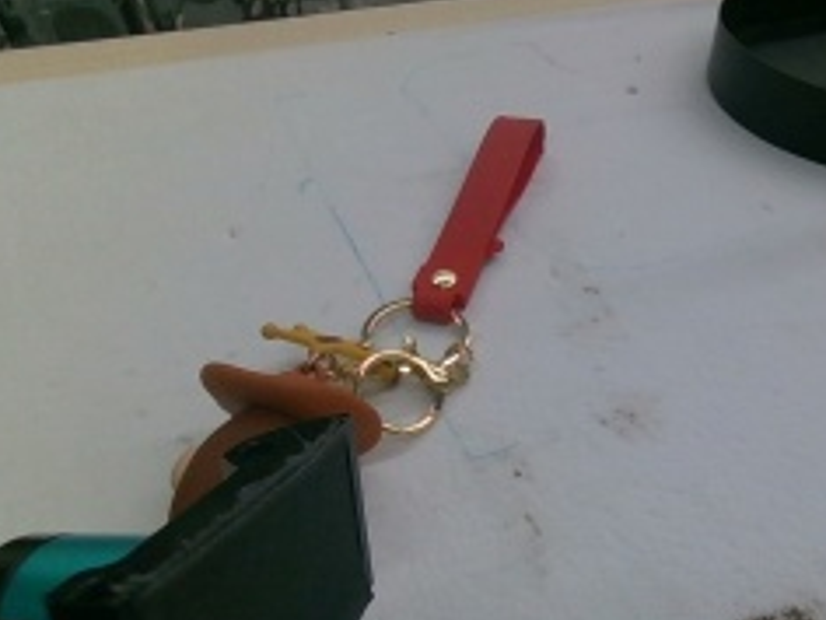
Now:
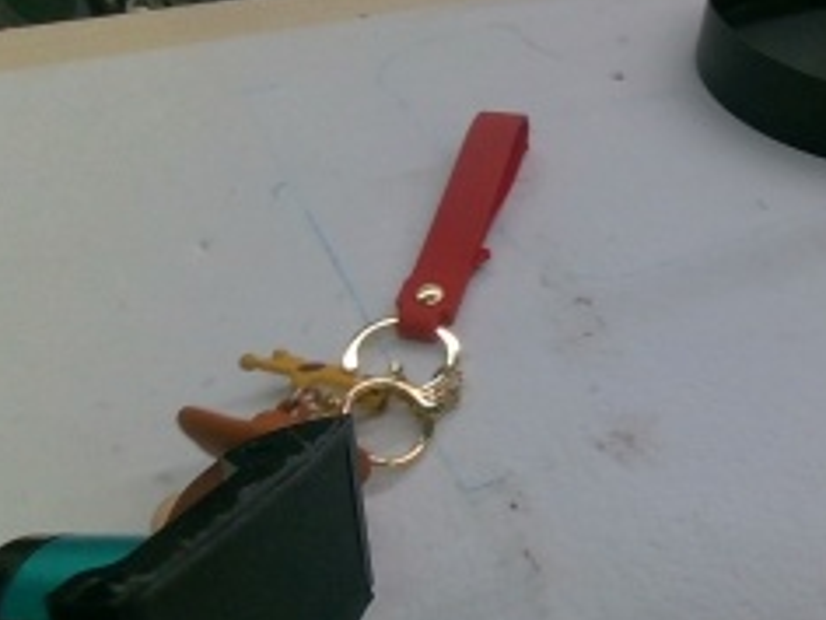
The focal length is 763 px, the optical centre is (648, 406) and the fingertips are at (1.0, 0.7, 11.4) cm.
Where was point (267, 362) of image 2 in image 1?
[287, 332]
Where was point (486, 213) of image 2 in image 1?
[501, 209]
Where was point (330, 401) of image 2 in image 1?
[345, 369]
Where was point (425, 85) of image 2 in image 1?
[446, 94]
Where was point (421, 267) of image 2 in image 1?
[436, 255]
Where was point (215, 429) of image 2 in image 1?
[238, 381]
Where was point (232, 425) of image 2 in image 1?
[255, 379]
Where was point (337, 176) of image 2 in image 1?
[360, 174]
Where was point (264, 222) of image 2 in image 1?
[289, 212]
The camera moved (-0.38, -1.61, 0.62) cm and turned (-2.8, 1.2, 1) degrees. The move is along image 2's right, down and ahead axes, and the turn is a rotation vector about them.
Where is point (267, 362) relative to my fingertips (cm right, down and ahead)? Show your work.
In image 1: (287, 332)
Lens distortion: small
Corrected for the turn = (287, 332) rotated by (2.8, -1.2, -1) degrees = (263, 300)
Parallax in y = 300 - 362 = -62 px
Pixels from centre = 300 - 406 = -106 px
Depth = (focal length × move down - pixels from centre × move ahead) / parallax = (763 × (-1.61) - (-106) × 0.62) / (-62) = (-1228.43 - (-65.72)) / (-62) = -1162.71 / (-62) = 18.8 cm
Right of the camera = (x - centre x) × depth / focal length = (267 - 648) × 18.8 / 763 = -9.4 cm
Down from the camera = (y - centre y) × depth / focal length = (362 - 406) × 18.8 / 763 = -1.1 cm
Offset = (right, down, depth) - fingertips = (-9.4, -1.1, 18.8) - (1.0, 0.7, 11.4) = (-10.4, -1.8, 7.4) cm
Between the fingers? no
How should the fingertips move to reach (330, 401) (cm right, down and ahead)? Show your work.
In image 1: (345, 369)
Lens distortion: small
Corrected for the turn = (345, 369) rotated by (2.8, -1.2, -1) degrees = (324, 337)
Parallax in y = 337 - 401 = -64 px
Pixels from centre = 337 - 406 = -69 px
Depth = (focal length × move down - pixels from centre × move ahead) / parallax = (763 × (-1.61) - (-69) × 0.62) / (-64) = (-1228.43 - (-42.78)) / (-64) = -1185.65 / (-64) = 18.5 cm
Right of the camera = (x - centre x) × depth / focal length = (330 - 648) × 18.5 / 763 = -7.7 cm
Down from the camera = (y - centre y) × depth / focal length = (401 - 406) × 18.5 / 763 = -0.1 cm
Offset = (right, down, depth) - fingertips = (-7.7, -0.1, 18.5) - (1.0, 0.7, 11.4) = (-8.7, -0.8, 7.1) cm
Between the fingers? no
